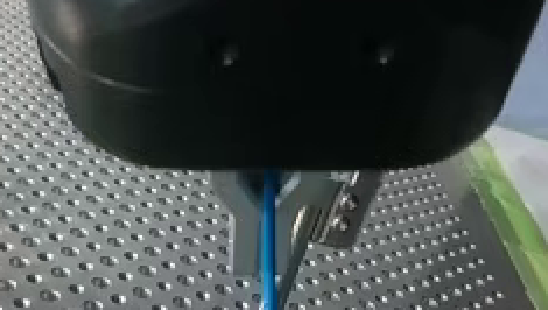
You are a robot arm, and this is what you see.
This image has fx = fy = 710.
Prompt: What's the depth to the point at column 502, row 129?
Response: 83.6 centimetres

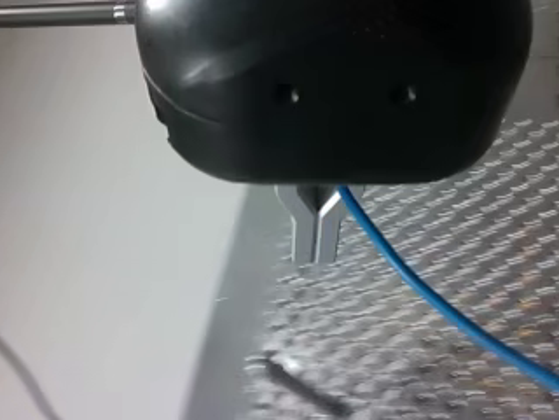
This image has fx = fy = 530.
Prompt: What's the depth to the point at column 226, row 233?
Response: 46.5 centimetres

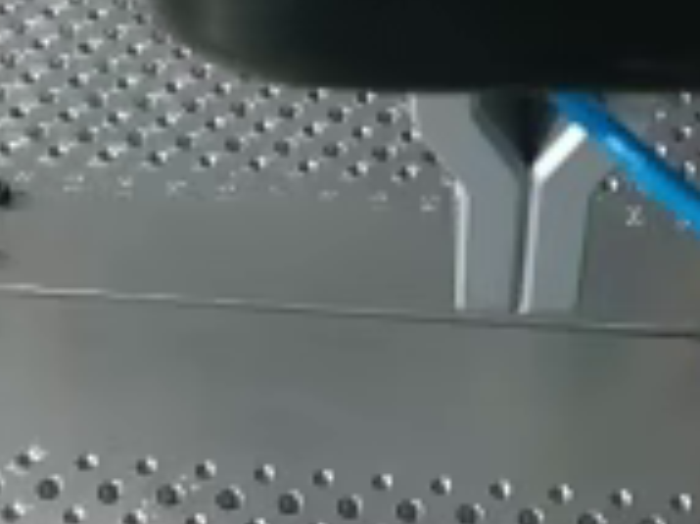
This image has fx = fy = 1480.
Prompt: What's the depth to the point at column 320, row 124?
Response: 60.4 centimetres

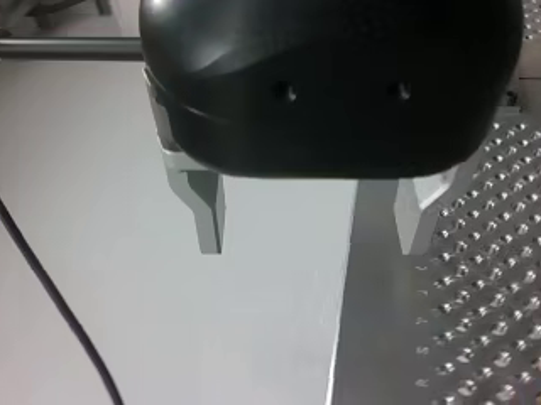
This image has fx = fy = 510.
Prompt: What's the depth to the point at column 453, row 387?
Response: 28.2 centimetres

